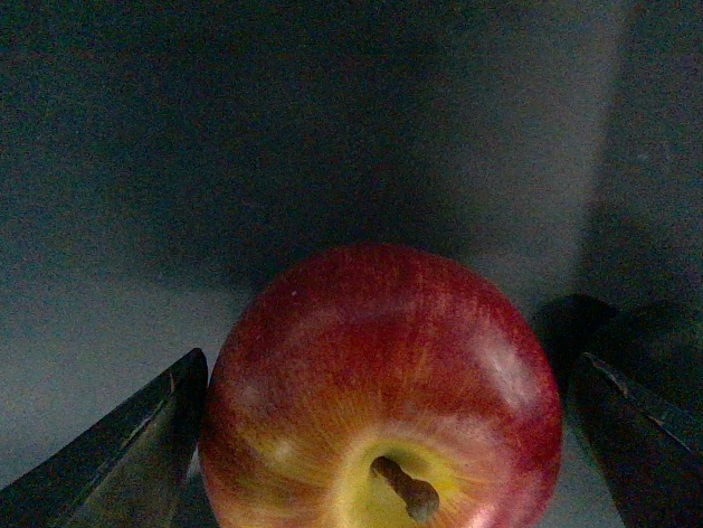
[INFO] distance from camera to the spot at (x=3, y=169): 0.12 m
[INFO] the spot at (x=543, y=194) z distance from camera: 0.14 m
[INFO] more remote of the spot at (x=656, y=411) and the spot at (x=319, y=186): The spot at (x=319, y=186)
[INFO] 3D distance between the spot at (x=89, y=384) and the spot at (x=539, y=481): 0.12 m
